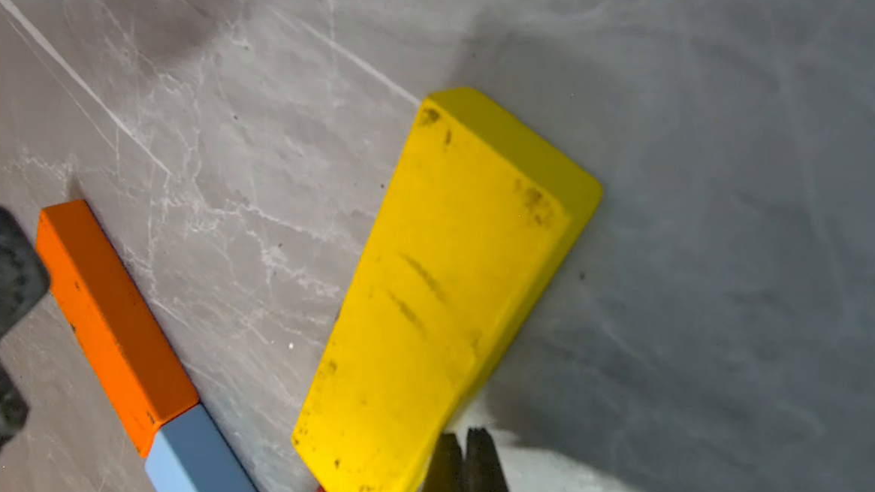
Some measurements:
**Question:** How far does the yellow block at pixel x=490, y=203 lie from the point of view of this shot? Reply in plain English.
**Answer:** Around 75 mm.

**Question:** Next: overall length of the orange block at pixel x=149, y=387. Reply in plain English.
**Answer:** Somewhere around 87 mm.

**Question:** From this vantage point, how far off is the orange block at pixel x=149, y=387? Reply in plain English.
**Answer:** I'd estimate 167 mm.

